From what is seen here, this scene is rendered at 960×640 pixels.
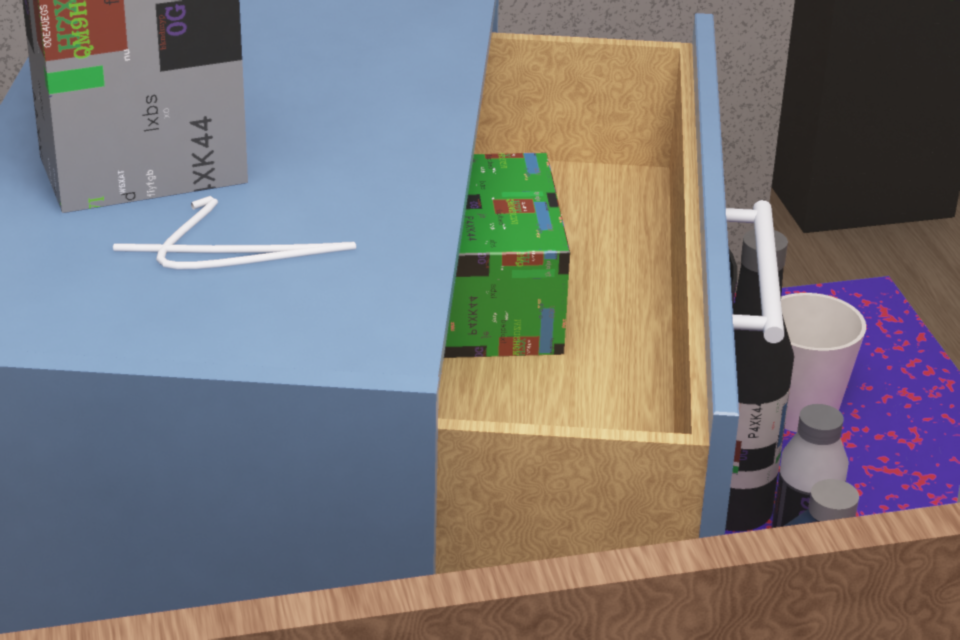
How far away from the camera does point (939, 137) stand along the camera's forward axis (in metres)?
3.508

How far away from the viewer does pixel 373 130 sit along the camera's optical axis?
3.632 ft

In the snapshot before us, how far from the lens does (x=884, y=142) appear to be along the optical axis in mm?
3486

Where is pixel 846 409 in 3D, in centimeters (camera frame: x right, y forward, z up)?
(29.0, 156.7, -7.1)

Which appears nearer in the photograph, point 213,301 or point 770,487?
point 213,301

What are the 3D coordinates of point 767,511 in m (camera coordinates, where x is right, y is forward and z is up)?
(0.210, 1.443, -0.140)

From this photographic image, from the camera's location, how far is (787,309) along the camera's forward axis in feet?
5.070

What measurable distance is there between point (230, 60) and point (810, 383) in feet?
2.126

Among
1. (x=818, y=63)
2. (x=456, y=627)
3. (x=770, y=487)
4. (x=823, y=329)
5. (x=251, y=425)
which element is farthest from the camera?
(x=818, y=63)

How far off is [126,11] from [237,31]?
5.9 centimetres

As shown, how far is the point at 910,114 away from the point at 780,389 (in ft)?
7.209

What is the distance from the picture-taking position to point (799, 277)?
3439 mm

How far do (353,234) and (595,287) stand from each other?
0.777ft

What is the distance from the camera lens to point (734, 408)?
0.924 meters

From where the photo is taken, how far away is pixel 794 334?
5.112 feet

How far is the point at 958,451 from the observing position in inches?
60.07

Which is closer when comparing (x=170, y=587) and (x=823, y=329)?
(x=170, y=587)
